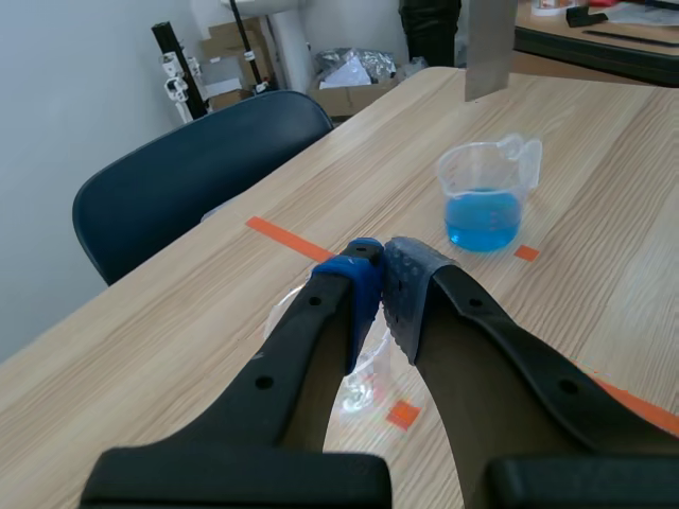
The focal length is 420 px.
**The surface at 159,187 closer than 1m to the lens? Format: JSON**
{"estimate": true}

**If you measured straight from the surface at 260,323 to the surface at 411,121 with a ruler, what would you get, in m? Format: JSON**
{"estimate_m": 0.45}

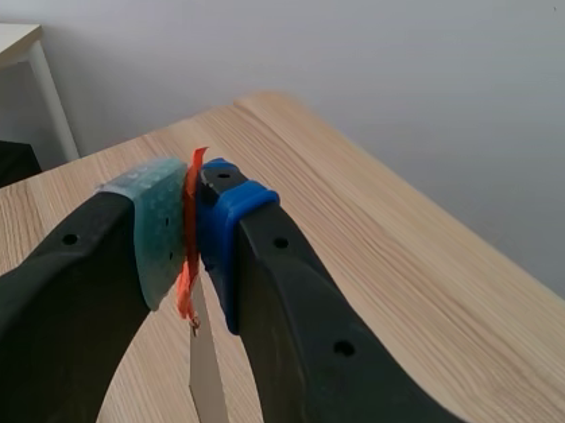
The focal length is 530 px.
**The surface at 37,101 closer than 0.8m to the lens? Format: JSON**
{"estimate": false}

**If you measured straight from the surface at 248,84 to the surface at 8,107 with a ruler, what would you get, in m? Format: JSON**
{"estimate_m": 0.70}

